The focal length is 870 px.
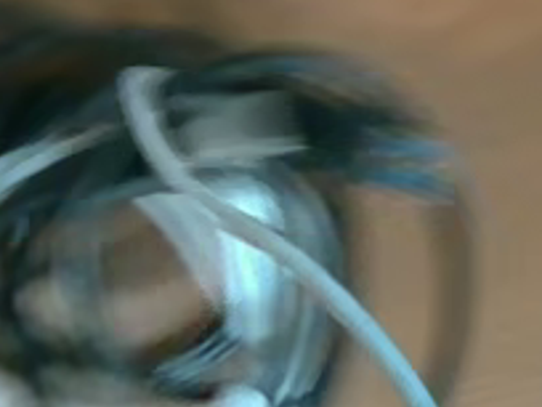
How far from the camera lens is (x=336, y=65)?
0.280 metres

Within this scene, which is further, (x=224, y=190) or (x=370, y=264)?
(x=370, y=264)

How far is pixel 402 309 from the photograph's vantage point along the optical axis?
30.0cm

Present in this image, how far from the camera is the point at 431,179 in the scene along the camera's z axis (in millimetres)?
298

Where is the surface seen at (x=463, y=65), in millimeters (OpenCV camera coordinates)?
(68, -49, 297)

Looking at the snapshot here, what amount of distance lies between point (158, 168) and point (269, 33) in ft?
0.182

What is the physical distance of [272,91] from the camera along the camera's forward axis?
263 mm

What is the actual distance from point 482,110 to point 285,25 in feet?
0.260

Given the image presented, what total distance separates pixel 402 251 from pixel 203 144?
0.275 feet

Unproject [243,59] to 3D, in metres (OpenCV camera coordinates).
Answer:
(-0.007, -0.043, 0.268)

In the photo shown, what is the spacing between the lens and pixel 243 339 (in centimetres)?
27.6

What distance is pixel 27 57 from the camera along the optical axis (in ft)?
0.810

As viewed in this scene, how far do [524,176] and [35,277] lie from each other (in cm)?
17.0

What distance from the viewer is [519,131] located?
310 mm

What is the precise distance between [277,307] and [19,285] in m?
0.072

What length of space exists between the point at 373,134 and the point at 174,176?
0.069 meters

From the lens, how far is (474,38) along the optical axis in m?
0.298

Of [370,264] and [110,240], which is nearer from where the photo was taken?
[110,240]

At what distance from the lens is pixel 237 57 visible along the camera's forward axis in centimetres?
26.8

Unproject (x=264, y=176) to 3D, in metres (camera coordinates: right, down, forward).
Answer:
(-0.001, -0.008, 0.262)

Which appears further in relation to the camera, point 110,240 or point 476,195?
point 476,195
